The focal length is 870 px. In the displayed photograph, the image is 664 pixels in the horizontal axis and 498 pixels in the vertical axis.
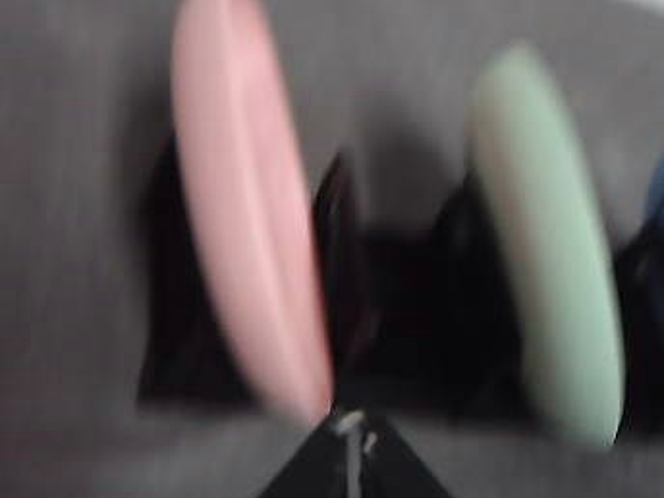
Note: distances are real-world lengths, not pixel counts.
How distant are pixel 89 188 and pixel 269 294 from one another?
0.651 feet

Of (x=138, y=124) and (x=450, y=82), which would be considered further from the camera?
(x=450, y=82)

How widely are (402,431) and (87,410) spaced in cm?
15.6

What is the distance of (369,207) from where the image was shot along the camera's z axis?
0.527 metres

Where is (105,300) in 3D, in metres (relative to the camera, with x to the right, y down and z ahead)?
(-0.106, 0.024, 0.413)

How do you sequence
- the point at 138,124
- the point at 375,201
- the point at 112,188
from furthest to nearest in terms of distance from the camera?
1. the point at 375,201
2. the point at 138,124
3. the point at 112,188

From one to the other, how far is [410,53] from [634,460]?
32.0 centimetres

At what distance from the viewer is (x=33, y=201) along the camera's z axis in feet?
1.397

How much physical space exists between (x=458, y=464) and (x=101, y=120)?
10.25 inches

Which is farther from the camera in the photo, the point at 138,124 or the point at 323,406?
the point at 138,124

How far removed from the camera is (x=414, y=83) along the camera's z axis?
2.028ft

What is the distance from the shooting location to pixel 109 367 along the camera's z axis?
1.294ft

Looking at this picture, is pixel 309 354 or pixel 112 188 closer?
pixel 309 354

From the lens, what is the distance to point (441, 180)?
57.0 centimetres

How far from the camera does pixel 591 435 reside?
1.233 feet

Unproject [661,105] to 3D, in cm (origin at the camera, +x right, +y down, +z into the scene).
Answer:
(28.7, -12.6, 75.8)

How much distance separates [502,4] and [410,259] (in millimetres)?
339

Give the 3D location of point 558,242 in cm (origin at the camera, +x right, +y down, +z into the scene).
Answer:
(9.0, -0.3, 34.4)

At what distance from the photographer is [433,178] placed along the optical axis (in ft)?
1.865

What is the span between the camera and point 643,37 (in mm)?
823

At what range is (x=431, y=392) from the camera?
0.438 metres

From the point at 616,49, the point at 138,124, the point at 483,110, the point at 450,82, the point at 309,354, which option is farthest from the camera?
the point at 616,49

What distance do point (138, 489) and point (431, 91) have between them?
0.363m
